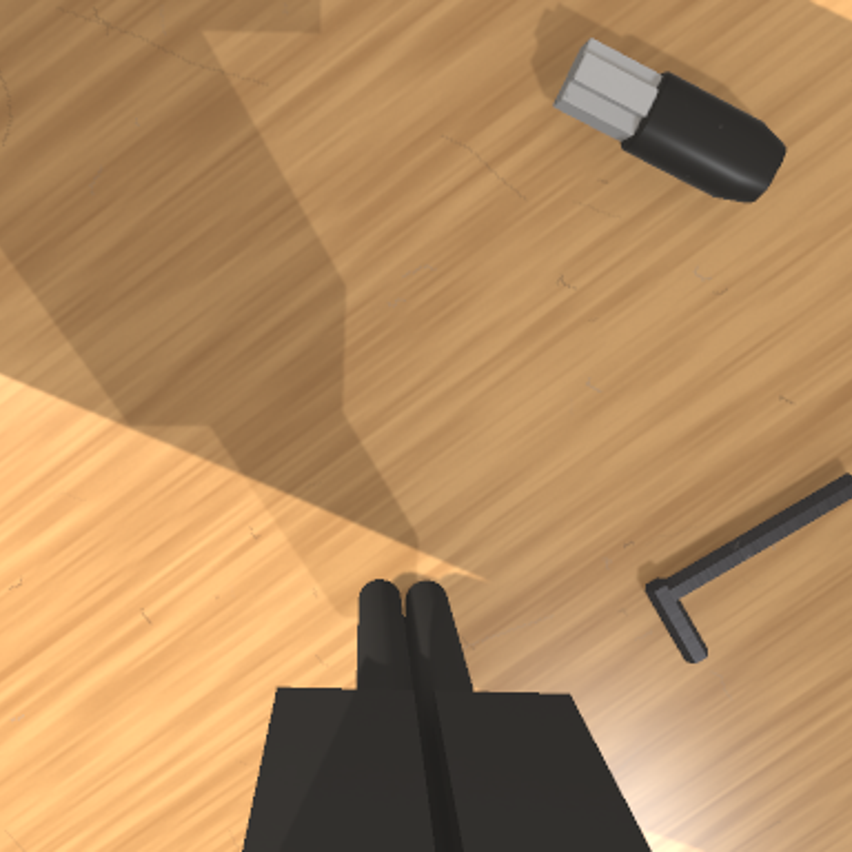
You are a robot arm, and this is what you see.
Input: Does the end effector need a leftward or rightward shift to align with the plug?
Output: right
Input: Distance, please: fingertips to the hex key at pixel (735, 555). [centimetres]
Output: 7.0cm
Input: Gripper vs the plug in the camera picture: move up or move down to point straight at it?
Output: up
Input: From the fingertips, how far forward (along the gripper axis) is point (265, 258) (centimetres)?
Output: 0.8cm
